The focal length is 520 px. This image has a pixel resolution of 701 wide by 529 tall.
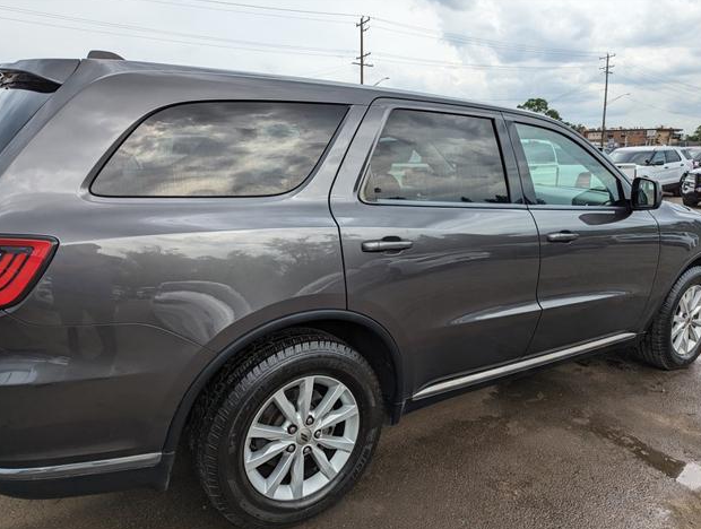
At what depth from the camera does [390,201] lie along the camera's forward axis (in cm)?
226

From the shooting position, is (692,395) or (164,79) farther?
(692,395)

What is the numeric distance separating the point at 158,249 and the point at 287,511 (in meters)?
1.19

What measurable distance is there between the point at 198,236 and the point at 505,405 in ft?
7.71

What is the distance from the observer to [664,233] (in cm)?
332

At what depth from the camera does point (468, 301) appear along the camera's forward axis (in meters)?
2.44

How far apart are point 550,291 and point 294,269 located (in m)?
1.56

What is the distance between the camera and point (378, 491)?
243cm

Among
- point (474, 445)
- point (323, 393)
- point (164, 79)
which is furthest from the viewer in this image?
point (474, 445)

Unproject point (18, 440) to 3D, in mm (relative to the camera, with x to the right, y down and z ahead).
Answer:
(-1017, 539, 1589)

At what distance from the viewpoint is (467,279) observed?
2411 mm

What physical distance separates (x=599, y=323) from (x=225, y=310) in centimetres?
238

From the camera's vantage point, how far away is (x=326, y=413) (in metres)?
2.14

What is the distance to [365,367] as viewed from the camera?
218 centimetres

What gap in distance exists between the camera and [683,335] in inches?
148

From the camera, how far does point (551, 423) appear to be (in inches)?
120

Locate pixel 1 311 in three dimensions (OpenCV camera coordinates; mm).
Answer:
(-1009, 136, 1499)

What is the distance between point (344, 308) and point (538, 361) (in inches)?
56.0

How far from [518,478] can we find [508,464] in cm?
12

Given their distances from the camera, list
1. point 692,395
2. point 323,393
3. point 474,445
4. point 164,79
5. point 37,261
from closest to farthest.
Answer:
point 37,261, point 164,79, point 323,393, point 474,445, point 692,395

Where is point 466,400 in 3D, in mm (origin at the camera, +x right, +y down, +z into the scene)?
(745, 876, 3324)

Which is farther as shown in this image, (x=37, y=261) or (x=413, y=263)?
(x=413, y=263)

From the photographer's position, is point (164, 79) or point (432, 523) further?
point (432, 523)
